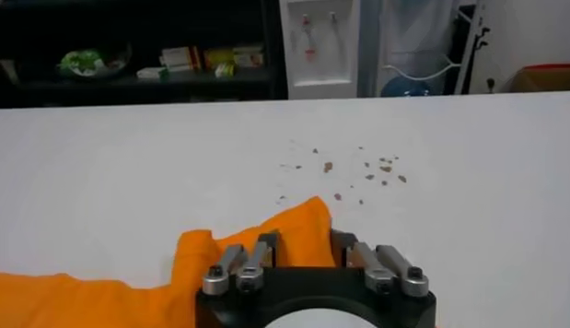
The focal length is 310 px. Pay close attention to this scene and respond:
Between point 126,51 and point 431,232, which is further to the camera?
point 126,51

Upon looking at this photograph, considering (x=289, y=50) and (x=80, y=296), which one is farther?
(x=289, y=50)

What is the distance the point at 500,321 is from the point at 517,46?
5.750 feet

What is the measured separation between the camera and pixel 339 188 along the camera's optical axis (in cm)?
27.9

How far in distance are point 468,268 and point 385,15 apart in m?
1.47

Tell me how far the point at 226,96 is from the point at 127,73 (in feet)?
1.82

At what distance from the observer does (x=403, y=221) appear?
0.24m

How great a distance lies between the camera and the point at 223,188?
0.30 meters

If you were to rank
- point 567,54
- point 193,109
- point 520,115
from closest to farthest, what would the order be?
point 520,115 < point 193,109 < point 567,54

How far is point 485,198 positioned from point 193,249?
0.24m

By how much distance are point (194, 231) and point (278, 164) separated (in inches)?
4.34

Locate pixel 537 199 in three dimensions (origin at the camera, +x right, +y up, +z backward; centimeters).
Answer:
(20.5, -2.9, -24.1)

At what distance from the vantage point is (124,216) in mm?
280

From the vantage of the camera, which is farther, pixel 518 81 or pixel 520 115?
pixel 518 81

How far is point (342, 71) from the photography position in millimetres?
1280

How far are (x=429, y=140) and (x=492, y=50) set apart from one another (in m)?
1.54

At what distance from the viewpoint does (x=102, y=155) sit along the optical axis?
14.59 inches

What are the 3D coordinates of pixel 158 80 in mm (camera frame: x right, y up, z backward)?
(-621, 410, -1517)

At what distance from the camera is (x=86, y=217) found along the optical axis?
285 millimetres

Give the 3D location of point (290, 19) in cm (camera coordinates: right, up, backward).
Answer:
(2.2, 54.8, -116.7)

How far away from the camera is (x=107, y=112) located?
18.33 inches

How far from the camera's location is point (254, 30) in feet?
5.12

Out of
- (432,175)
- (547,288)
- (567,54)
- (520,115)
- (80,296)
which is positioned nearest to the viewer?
(547,288)
